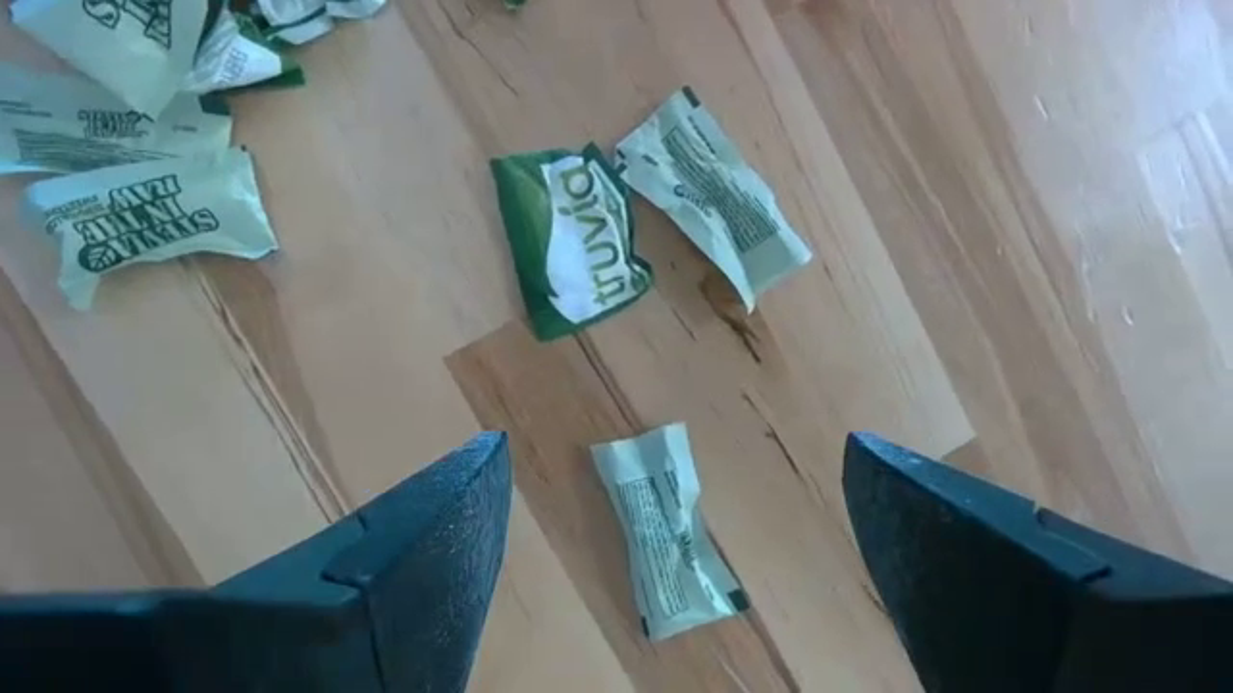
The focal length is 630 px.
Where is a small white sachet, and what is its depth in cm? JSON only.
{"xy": [661, 528], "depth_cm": 18.3}
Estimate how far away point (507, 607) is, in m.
0.18
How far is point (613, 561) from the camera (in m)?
0.19
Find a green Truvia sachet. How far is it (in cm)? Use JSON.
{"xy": [571, 239], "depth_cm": 17.5}
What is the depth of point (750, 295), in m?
0.18
